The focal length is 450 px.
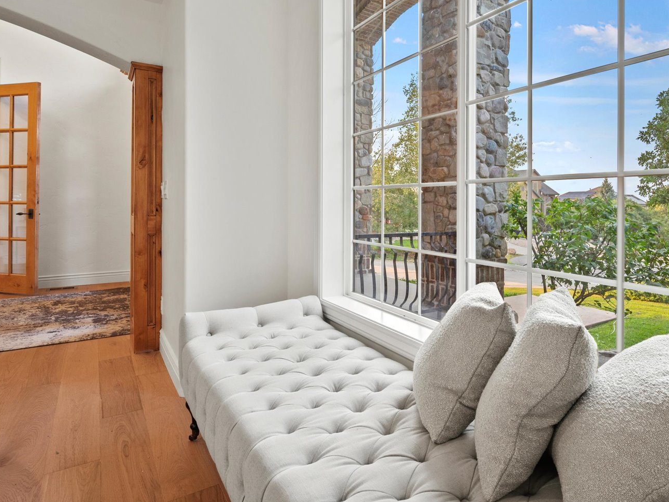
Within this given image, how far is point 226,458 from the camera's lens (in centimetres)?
139

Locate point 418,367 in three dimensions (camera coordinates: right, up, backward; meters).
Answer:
(0.24, -0.32, -1.28)

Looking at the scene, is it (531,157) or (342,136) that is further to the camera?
(342,136)

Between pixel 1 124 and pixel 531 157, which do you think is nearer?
pixel 531 157

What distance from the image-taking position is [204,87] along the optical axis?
8.31 feet

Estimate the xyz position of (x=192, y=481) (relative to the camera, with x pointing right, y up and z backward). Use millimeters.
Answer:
(-544, -890, -1895)

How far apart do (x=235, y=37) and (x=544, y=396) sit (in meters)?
2.49

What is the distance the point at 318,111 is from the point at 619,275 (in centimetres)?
177

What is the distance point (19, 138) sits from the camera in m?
5.45

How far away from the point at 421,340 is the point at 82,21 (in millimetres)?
3113

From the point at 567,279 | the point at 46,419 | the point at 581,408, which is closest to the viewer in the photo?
the point at 581,408

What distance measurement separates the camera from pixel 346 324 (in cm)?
225

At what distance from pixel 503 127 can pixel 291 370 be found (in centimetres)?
117

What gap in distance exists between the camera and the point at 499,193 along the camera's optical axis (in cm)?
162

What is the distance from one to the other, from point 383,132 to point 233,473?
1.62 metres

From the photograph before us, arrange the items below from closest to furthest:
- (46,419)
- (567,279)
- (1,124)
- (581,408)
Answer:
1. (581,408)
2. (567,279)
3. (46,419)
4. (1,124)

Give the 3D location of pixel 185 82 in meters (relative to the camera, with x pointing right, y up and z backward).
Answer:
(-0.80, 0.93, -2.49)

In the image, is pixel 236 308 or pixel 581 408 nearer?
pixel 581 408

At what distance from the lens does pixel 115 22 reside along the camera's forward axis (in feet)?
10.5

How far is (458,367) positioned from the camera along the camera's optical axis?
3.77 ft

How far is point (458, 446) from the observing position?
1.13 m

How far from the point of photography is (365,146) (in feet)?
8.06

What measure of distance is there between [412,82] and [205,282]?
1.56 metres
